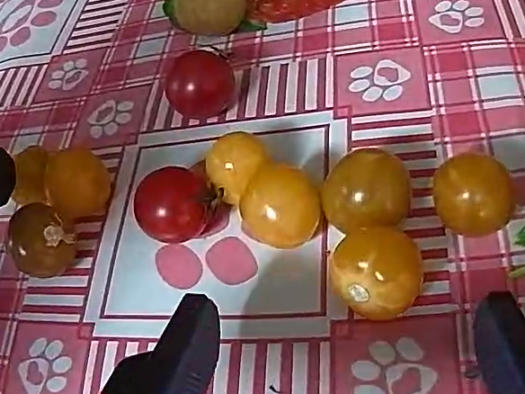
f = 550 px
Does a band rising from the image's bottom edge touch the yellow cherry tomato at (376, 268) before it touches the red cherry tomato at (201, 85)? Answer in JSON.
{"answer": "yes"}
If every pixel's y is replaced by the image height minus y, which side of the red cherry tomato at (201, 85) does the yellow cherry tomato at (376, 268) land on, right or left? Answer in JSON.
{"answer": "right"}
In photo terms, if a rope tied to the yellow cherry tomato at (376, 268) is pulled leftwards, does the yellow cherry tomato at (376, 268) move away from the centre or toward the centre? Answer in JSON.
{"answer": "toward the centre"}
